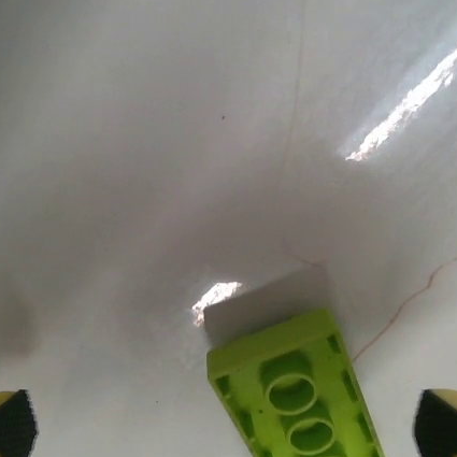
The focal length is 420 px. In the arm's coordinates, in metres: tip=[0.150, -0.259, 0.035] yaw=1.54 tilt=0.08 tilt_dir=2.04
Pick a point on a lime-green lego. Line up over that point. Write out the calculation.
Lime-green lego: at (305, 422)
Going straight down, the gripper lands at: (220, 396)
Error right in the image ≈ 0.020 m
Error up in the image ≈ -0.010 m
Image right, in the arm's axes = (cos(yaw), sin(yaw)) = (cos(1.54), sin(1.54)) = (0.031, 1.000)
Image up, in the arm's axes = (-sin(yaw), cos(yaw)) = (-1.000, 0.031)
Move = error right × image right + error up × image up = 0.020 × (0.031, 1.000) + (-0.010) × (-1.000, 0.031) = (0.011, 0.020) m
Target = tip + move = (0.150, -0.259) + (0.011, 0.020) = (0.161, -0.239) m
Distance to move = √(0.011² + 0.020²) = 0.023 m
Lined up before the move (within 0.02 m)? 0.023 ≥ 0.02, so no
